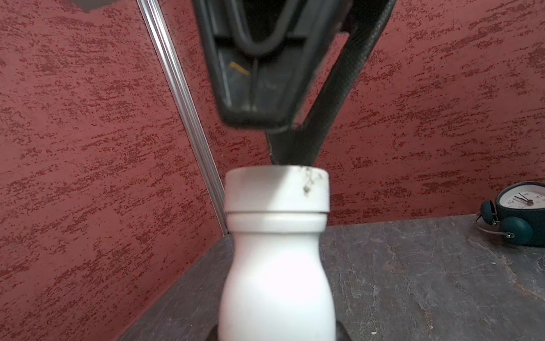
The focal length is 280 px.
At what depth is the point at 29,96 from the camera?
0.459 metres

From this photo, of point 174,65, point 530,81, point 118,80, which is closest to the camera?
point 530,81

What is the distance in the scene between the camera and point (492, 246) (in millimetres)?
401

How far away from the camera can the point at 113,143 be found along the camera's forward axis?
57.0 cm

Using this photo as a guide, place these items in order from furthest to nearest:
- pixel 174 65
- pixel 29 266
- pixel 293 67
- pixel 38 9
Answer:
1. pixel 174 65
2. pixel 38 9
3. pixel 29 266
4. pixel 293 67

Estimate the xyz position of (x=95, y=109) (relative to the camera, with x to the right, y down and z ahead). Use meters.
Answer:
(-0.345, -0.110, 0.549)

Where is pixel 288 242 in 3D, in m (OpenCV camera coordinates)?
(0.004, 0.018, 0.072)

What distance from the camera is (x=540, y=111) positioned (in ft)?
1.529

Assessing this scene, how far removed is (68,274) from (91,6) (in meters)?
0.481

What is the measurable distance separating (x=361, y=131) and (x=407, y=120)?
9.0 cm

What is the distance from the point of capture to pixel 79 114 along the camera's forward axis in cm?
52.2

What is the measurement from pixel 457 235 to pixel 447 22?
1.116 ft

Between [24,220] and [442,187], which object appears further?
[442,187]

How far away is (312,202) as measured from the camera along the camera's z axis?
0.073 metres

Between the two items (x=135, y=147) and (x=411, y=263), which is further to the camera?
(x=135, y=147)

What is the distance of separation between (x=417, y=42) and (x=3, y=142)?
695 mm

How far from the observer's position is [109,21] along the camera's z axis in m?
0.611

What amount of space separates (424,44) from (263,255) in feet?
1.858

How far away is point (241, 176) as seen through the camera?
75mm

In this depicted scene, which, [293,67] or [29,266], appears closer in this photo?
[293,67]

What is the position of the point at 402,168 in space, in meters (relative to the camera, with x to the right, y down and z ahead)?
(0.275, -0.004, 0.586)

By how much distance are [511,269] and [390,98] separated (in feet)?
1.096

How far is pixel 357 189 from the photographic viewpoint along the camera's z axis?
640 millimetres
